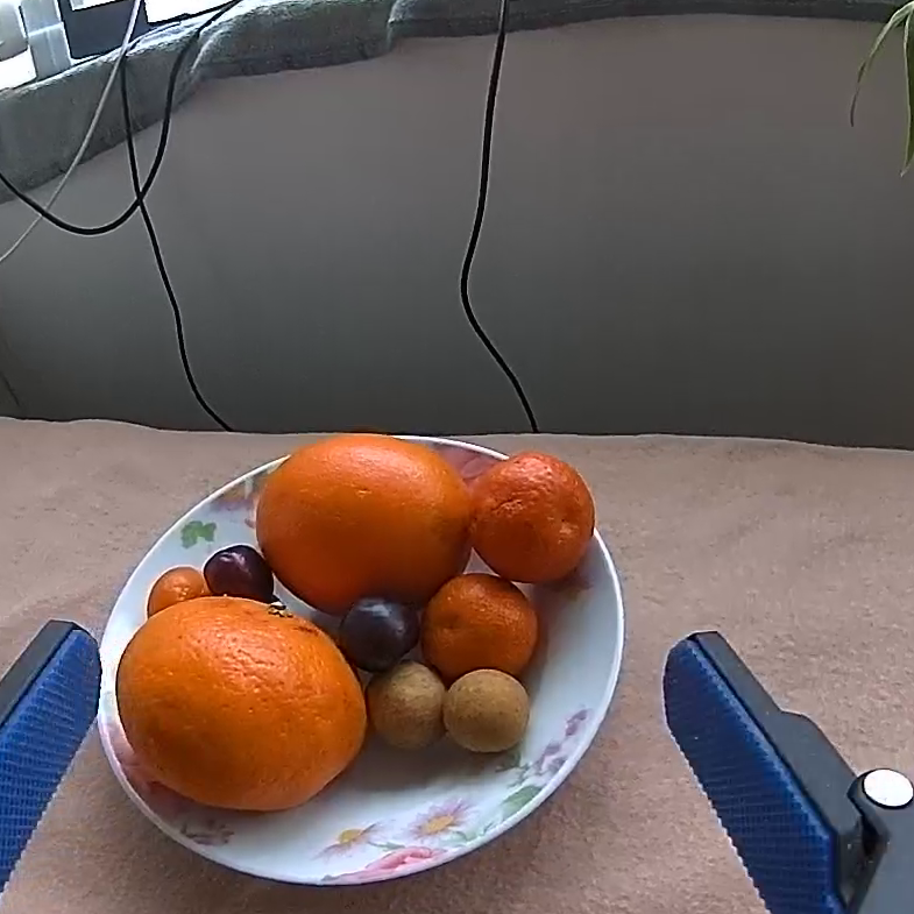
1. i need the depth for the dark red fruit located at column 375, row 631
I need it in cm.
21.0 centimeters
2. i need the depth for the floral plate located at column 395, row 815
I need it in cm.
18.4 centimeters
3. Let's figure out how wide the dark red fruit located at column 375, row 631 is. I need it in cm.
2.4 centimeters
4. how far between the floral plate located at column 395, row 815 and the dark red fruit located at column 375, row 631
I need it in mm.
56 millimeters
